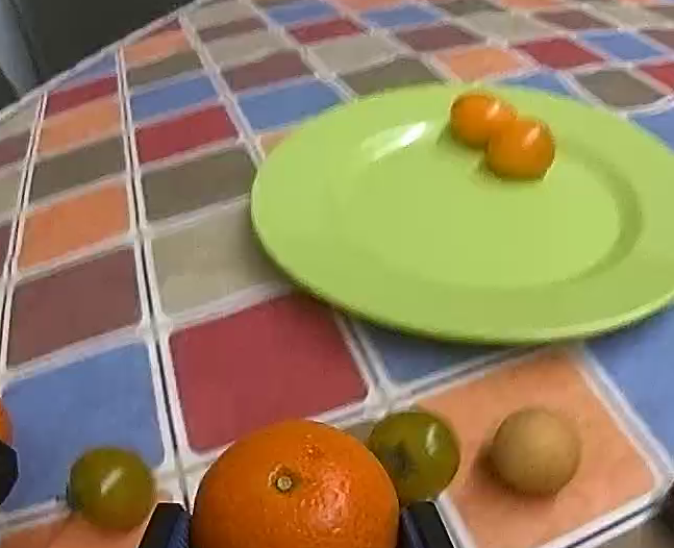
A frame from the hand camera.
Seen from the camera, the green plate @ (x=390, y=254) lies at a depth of 279 mm.
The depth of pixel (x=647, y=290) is 228 mm.
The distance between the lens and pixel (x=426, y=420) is 185 mm.
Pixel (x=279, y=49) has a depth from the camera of 528 mm.
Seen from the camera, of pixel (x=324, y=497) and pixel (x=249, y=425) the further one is pixel (x=249, y=425).
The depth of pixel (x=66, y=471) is 208 mm.
